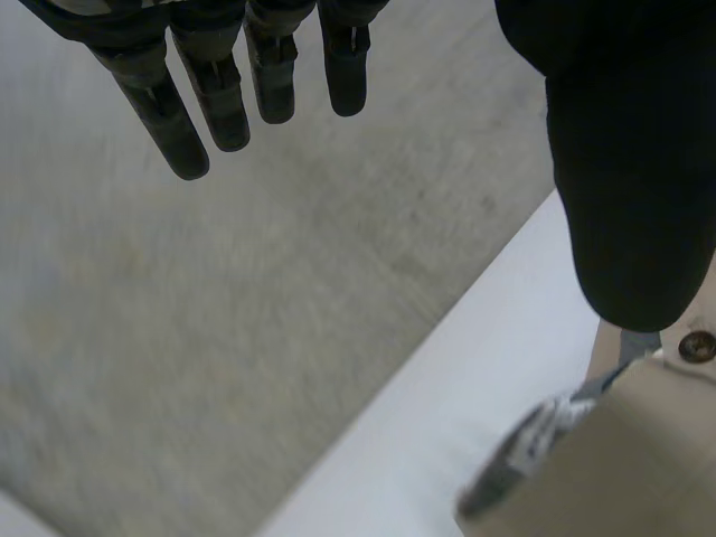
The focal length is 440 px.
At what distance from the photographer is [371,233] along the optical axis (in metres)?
0.701

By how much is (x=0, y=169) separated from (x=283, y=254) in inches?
15.38

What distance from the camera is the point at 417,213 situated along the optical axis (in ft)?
2.364

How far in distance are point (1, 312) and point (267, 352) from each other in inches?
13.91

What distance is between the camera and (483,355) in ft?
1.865

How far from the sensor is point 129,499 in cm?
60.7

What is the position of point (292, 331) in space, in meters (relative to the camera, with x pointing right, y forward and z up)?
(-0.101, 0.666, -0.090)

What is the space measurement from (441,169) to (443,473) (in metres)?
0.472

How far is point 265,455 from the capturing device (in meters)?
0.652

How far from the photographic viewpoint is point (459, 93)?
2.446 feet

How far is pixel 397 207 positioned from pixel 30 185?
52.2 cm

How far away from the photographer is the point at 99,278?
605 millimetres

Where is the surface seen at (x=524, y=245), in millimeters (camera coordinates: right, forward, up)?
(265, 703, 43)

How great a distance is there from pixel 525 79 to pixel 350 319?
52.6cm

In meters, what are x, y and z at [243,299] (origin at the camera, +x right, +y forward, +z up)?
(-0.171, 0.651, -0.040)

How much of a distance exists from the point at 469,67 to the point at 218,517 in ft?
2.691

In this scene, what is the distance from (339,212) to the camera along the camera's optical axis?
690 millimetres

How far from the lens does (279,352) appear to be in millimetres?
661
